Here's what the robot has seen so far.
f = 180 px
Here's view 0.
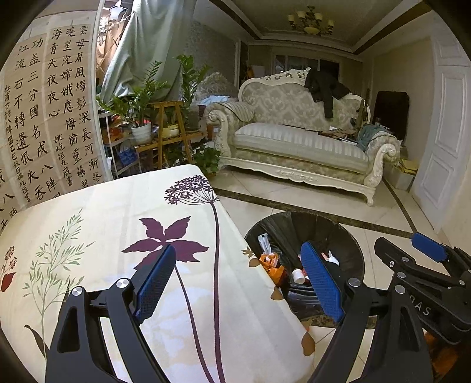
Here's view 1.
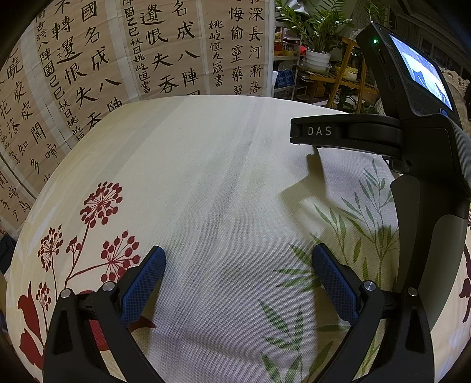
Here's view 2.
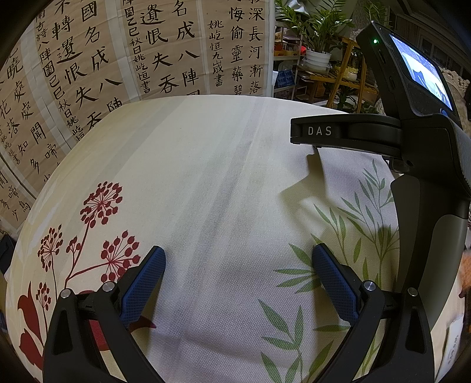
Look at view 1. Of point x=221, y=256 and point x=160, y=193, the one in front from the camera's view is point x=221, y=256.
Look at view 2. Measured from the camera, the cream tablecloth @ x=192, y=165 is 16.2 centimetres away.
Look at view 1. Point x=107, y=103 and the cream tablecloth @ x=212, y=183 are 61.9 centimetres apart.
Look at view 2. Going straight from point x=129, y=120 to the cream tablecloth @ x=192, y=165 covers 18.0 centimetres.
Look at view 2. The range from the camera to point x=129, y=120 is 23.5 centimetres.
